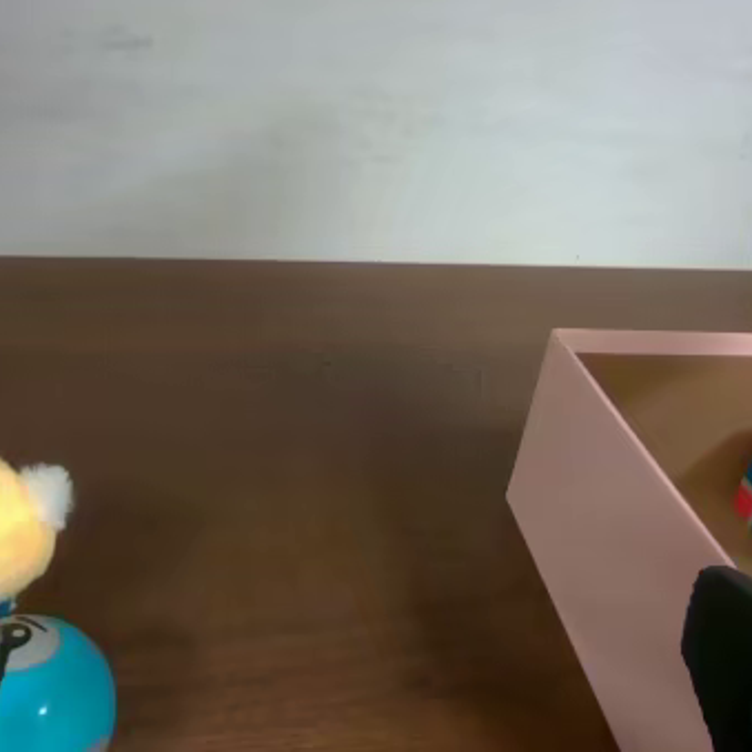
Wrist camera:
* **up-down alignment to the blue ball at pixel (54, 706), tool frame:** down: 11.2 cm
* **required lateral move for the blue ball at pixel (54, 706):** left
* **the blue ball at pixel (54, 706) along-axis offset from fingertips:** 7.1 cm
